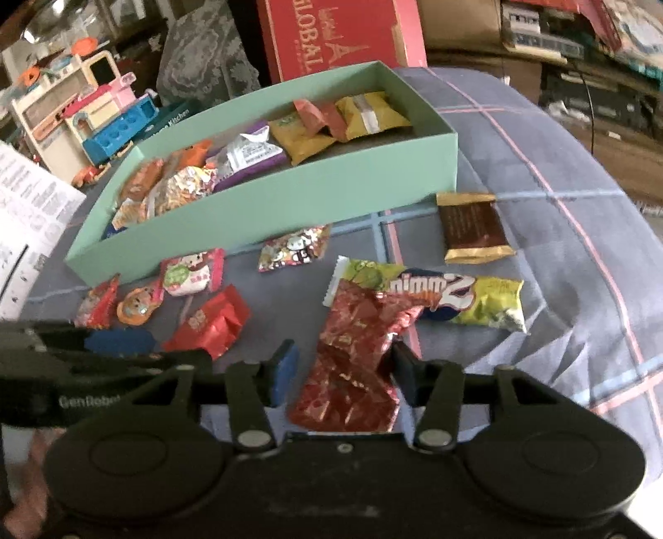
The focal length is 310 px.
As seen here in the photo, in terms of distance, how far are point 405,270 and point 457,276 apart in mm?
32

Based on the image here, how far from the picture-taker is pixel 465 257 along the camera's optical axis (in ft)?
0.62

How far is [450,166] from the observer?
0.702ft

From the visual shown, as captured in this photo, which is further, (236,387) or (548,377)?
(548,377)

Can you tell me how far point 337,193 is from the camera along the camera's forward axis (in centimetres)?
22.2

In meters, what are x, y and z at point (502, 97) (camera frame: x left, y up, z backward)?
(-0.232, 0.256, -0.353)

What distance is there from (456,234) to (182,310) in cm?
21.3

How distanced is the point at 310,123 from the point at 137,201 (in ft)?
0.75

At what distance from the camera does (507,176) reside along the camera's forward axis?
23.9 centimetres

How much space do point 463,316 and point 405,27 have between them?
616 mm

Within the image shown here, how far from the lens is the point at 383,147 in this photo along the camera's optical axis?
0.20 meters

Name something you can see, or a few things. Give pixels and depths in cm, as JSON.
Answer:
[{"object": "silver patterned sweet", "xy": [294, 248], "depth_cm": 22.0}, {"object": "bright red packet", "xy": [211, 324], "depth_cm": 18.3}, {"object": "crumpled dark red foil packet", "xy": [352, 361], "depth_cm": 13.5}, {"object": "mint green box", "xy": [289, 207], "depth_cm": 22.6}, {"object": "red carton", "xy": [339, 38], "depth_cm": 50.6}]

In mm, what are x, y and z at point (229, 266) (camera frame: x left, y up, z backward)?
(93, 5, -239)

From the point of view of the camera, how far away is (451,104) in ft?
1.10

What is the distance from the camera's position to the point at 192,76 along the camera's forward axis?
845mm

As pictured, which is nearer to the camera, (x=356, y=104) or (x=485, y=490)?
(x=485, y=490)

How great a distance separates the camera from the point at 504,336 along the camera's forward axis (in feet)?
0.52

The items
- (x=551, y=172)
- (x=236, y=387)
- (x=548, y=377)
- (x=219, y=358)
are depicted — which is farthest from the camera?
(x=551, y=172)
